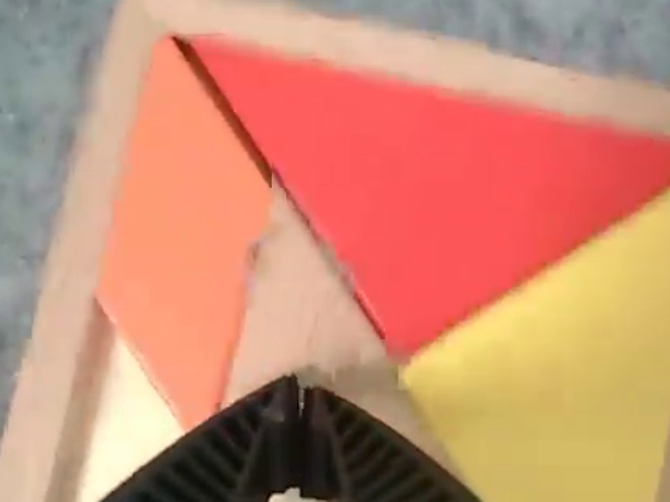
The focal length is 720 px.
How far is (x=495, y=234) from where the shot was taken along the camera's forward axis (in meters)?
0.13

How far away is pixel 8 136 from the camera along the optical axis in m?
0.14

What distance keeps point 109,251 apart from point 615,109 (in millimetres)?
98

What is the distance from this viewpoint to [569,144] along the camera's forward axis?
0.14 m

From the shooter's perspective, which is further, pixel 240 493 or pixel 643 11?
pixel 643 11

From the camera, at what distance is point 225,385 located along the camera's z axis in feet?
0.43

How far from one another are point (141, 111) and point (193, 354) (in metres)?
0.05

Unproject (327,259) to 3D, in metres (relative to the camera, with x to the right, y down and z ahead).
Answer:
(-0.001, 0.002, 0.133)

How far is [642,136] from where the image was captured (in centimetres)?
13.7

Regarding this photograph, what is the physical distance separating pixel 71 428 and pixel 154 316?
0.03m

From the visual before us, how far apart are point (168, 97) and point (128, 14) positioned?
1.8cm

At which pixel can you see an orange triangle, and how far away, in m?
(185,258), 0.132 m

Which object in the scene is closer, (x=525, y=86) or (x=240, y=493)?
(x=240, y=493)

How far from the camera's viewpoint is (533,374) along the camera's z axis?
0.13 metres

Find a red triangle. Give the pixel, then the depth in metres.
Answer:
(447, 210), 0.135 metres

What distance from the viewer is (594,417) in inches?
5.08

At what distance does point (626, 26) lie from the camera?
0.463 feet

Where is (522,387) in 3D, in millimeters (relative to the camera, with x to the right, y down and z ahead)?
(34, 25, 130)

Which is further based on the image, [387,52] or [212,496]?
[387,52]

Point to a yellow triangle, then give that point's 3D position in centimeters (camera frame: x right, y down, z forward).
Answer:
(587, 414), at (4.5, 2.9, 12.9)
